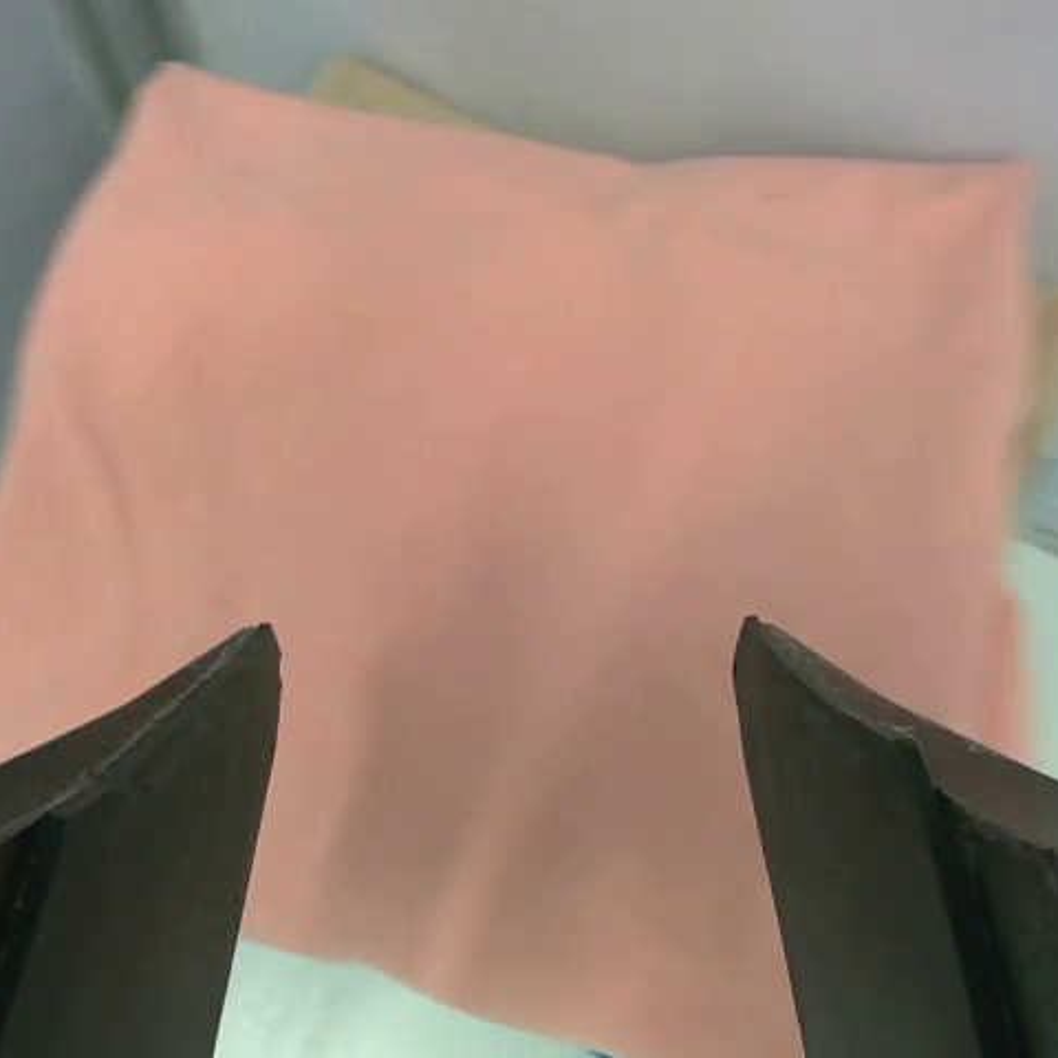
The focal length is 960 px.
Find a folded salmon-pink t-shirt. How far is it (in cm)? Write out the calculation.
Position in the image: (521, 419)
Edge pixels: (429, 994), (526, 142)
Apparent span = sqrt((526 - 429)**2 + (994 - 142)**2) = 858 px
Actual span ~ 23.0 cm
Depth = focal length * actual span / apparent span = 960 * 23.0 / 858 = 25.7 cm
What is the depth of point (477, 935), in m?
0.215
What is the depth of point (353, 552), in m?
0.248
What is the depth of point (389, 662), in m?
0.236
